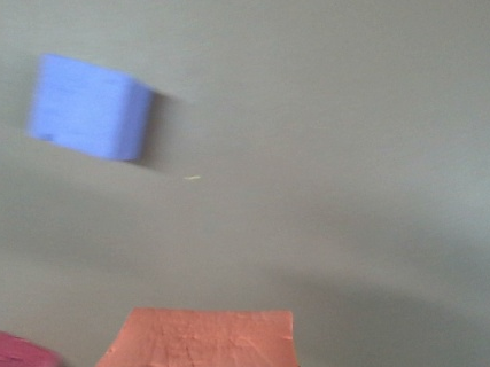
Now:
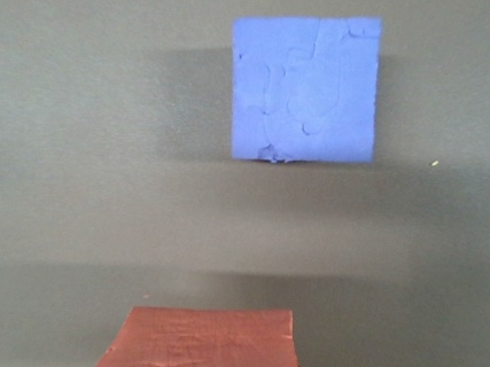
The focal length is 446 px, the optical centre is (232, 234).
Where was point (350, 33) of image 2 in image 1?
[109, 78]
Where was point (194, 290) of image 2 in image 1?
[23, 220]
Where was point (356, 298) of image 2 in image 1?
[127, 254]
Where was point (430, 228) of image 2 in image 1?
[184, 220]
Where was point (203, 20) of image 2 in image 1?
[62, 41]
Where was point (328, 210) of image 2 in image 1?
[119, 189]
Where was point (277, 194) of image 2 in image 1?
[88, 169]
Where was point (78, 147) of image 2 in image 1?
out of view
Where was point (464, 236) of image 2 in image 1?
[205, 231]
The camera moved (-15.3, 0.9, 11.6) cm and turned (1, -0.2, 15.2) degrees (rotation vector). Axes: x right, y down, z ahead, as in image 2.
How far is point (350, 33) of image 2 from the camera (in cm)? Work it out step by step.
Same point in image 1: (109, 78)
Lens distortion: small
Corrected for the turn = (109, 78) rotated by (-1, 0.2, -15.2) degrees = (76, 124)
Parallax in x = 76 - 350 = -274 px
Pixels from centre = 76 - 232 = -156 px
Depth = (focal length × move right - pixels from centre × move ahead) / parallax = (446 × (-15.3) - (-156) × 11.6) / (-274) = (-6823.8 - (-1809.6)) / (-274) = -5014.2 / (-274) = 18.3 cm
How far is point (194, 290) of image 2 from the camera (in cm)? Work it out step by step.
Same point in image 1: (23, 220)
Lens distortion: small
Corrected for the turn = (23, 220) rotated by (-1, 0.2, -15.2) degrees = (29, 283)
Parallax in x = 29 - 194 = -165 px
Pixels from centre = 29 - 232 = -203 px
Depth = (focal length × move right - pixels from centre × move ahead) / parallax = (446 × (-15.3) - (-203) × 11.6) / (-165) = (-6823.8 - (-2354.8)) / (-165) = -4469 / (-165) = 27.1 cm
